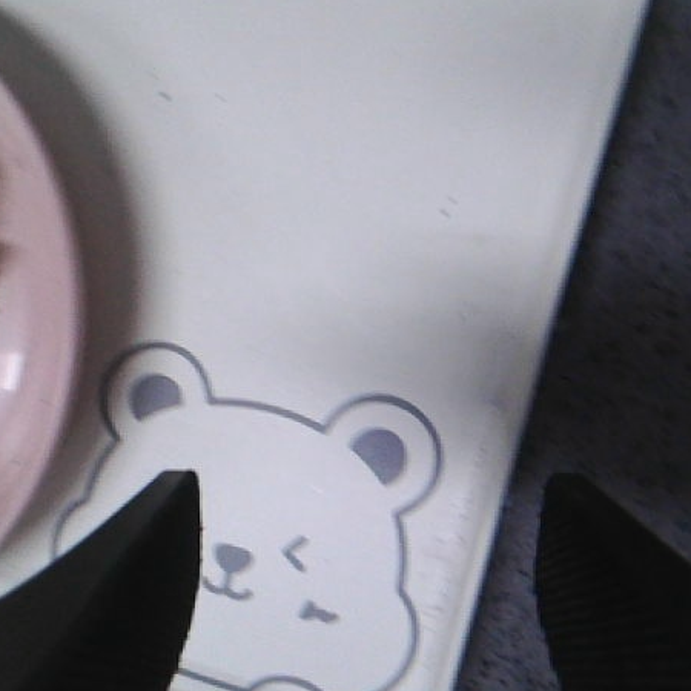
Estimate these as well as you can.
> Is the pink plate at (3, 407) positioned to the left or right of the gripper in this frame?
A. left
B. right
A
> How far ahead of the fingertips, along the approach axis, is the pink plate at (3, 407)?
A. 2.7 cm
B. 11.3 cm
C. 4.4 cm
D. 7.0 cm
B
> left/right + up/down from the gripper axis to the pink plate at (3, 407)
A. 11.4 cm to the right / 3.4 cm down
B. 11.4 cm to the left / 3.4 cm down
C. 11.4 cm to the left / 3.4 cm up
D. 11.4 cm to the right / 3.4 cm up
B
